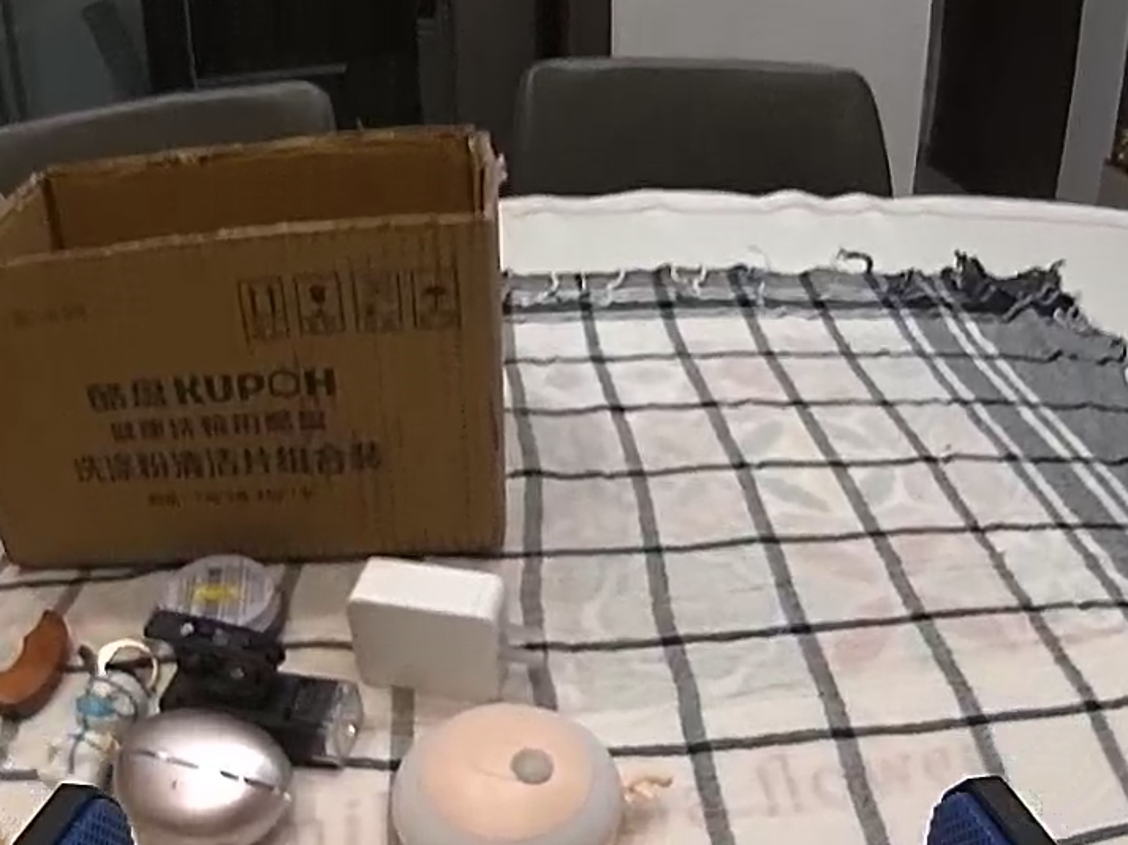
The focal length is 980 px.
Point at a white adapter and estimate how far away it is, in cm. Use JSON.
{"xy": [423, 622], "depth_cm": 33.3}
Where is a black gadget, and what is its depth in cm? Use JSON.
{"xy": [258, 670], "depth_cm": 31.6}
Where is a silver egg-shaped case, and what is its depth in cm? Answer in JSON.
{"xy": [204, 782], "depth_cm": 28.7}
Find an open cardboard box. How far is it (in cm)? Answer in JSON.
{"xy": [234, 388], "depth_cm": 35.9}
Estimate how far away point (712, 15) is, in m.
1.475
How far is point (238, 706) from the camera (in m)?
0.321
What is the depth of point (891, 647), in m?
0.367
